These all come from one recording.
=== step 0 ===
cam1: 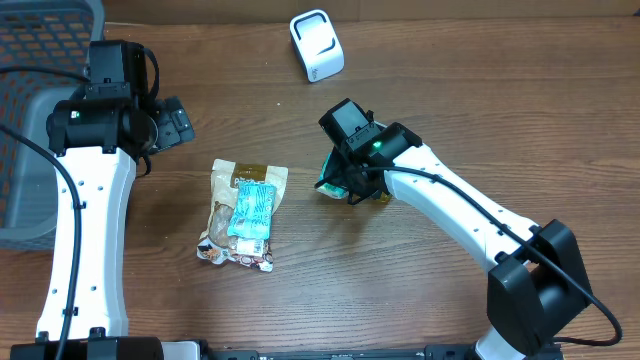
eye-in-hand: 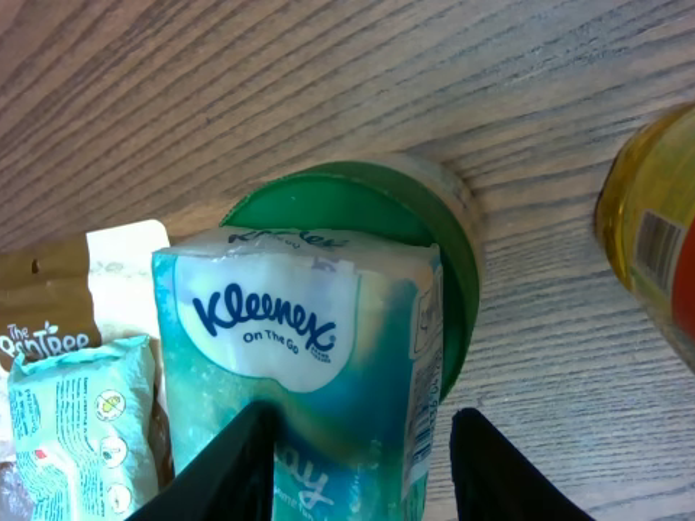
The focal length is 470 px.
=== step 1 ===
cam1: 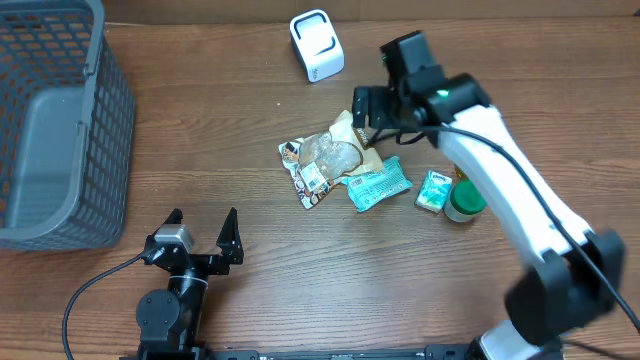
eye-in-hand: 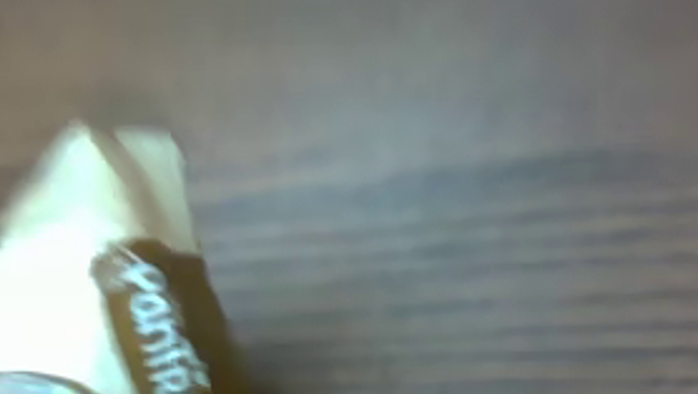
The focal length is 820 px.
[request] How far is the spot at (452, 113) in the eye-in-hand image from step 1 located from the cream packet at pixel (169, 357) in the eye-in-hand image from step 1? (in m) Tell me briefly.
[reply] approx 0.131 metres
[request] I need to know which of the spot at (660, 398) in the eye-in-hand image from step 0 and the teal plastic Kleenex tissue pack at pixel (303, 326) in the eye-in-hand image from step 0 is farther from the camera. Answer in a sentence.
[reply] The spot at (660, 398) in the eye-in-hand image from step 0 is the farther one.
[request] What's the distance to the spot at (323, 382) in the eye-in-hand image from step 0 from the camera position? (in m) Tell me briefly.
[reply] Looks like 0.083 metres.
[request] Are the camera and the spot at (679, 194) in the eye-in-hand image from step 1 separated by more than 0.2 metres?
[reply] yes
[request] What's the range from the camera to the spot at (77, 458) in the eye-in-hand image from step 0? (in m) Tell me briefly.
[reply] Roughly 0.214 metres.
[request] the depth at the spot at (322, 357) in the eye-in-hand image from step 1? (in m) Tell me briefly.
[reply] About 0.281 metres from the camera.
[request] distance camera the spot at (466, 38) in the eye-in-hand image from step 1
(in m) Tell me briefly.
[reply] About 0.299 metres from the camera.
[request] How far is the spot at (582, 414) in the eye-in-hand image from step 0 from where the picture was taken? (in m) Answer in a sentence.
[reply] The depth is 0.180 metres.
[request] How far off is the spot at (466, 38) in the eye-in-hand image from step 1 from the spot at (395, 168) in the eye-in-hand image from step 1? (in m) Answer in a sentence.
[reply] That's roughly 0.051 metres.
